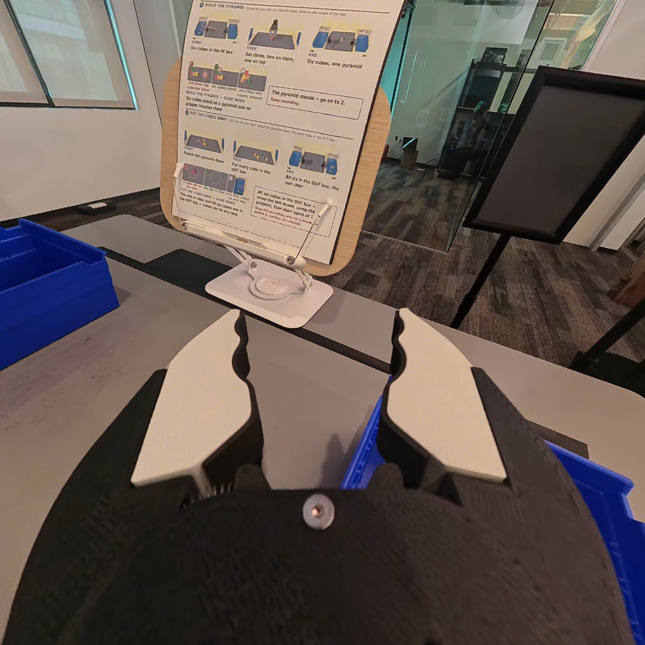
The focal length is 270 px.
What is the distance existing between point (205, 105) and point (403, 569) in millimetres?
513

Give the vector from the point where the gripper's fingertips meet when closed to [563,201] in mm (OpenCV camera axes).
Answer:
(563, -276, 486)

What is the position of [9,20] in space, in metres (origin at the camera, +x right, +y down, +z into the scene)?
(-2.114, -2.039, 1.828)

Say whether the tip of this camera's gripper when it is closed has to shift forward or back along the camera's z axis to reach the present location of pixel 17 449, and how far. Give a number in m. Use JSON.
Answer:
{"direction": "forward", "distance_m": 0.142}

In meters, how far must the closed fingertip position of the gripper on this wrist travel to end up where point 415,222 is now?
3.453

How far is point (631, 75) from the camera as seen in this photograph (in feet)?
7.697

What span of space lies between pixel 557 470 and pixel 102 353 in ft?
1.644

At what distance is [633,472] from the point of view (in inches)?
13.41

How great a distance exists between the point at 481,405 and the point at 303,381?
1.090 feet

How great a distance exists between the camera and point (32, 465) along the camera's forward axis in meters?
0.278

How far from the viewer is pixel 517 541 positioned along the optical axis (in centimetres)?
4.9

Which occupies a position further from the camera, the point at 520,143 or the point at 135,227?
the point at 135,227

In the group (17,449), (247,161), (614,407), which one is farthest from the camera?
(614,407)

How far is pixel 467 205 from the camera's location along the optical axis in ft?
13.258

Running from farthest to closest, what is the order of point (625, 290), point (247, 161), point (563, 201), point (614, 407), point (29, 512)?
1. point (625, 290)
2. point (563, 201)
3. point (614, 407)
4. point (247, 161)
5. point (29, 512)

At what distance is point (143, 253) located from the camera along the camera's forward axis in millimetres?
615

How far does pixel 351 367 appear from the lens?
16.74 inches

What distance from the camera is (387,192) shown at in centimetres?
416.6

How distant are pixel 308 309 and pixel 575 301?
2.566 m

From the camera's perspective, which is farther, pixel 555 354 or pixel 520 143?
pixel 555 354

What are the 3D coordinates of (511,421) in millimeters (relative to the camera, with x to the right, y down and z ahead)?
(50, 26, 71)

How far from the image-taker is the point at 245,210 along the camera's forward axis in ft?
1.305

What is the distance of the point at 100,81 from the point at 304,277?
3.352 m

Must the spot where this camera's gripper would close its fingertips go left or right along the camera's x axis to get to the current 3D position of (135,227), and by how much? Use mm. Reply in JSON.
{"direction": "left", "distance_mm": 491}

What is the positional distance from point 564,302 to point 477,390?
2715 mm

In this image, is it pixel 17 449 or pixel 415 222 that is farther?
pixel 415 222

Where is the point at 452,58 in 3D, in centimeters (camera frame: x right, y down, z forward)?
(232.0, -472.1, 484.8)
